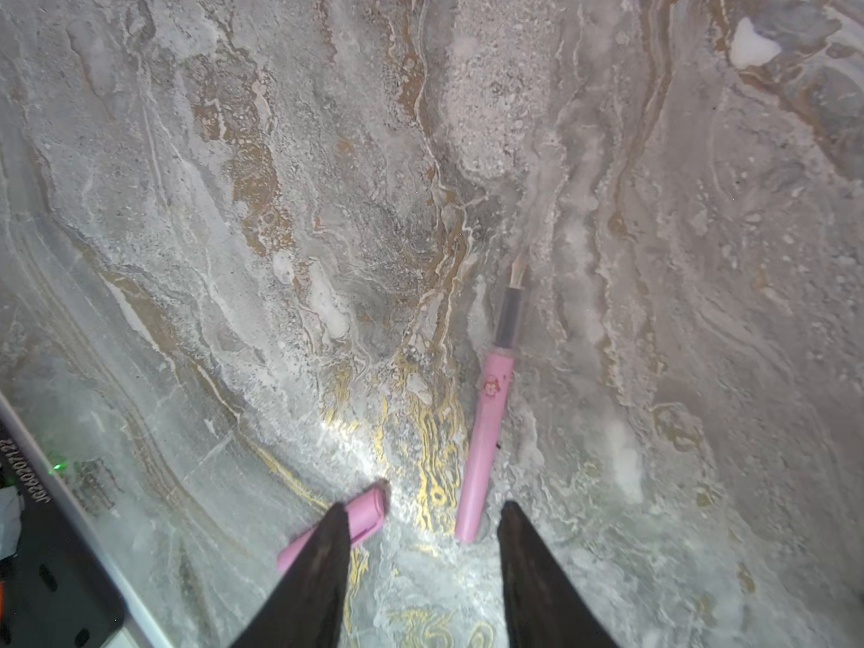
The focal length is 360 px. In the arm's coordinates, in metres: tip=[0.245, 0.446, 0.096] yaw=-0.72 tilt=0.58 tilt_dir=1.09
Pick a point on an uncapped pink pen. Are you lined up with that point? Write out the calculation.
Uncapped pink pen: pixel (486, 438)
Going straight down, the gripper lands at: (446, 449)
Error right in the picture ≈ 0.018 m
Error up in the picture ≈ 0.007 m
Picture right, in the arm's axes = (cos(yaw), sin(yaw)) = (cos(-0.72), sin(-0.72)) = (0.752, -0.659)
Picture up, in the arm's axes = (-sin(yaw), cos(yaw)) = (0.659, 0.752)
Move = error right · picture right + error up · picture up = 0.018 · (0.752, -0.659) + 0.007 · (0.659, 0.752) = (0.018, -0.007) m
New position = tip + move = (0.245, 0.446) + (0.018, -0.007) = (0.263, 0.439) m
Distance to move = √(0.018² + (-0.007)²) = 0.019 m
Lined up (within 0.02 m)? 0.019 < 0.02, so yes
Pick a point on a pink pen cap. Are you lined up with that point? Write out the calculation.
Pink pen cap: pixel (364, 517)
Going straight down, the gripper lands at: (446, 449)
Error right in the picture ≈ -0.038 m
Error up in the picture ≈ -0.028 m
Picture right, in the arm's axes = (cos(yaw), sin(yaw)) = (cos(-0.72), sin(-0.72)) = (0.752, -0.659)
Picture up, in the arm's axes = (-sin(yaw), cos(yaw)) = (0.659, 0.752)
Move = error right · picture right + error up · picture up = -0.038 · (0.752, -0.659) + (-0.028) · (0.659, 0.752) = (-0.047, 0.004) m
New position = tip + move = (0.245, 0.446) + (-0.047, 0.004) = (0.198, 0.450) m
Distance to move = √((-0.047)² + 0.004²) = 0.047 m
Lined up (within 0.02 m)? 0.047 ≥ 0.02, so no
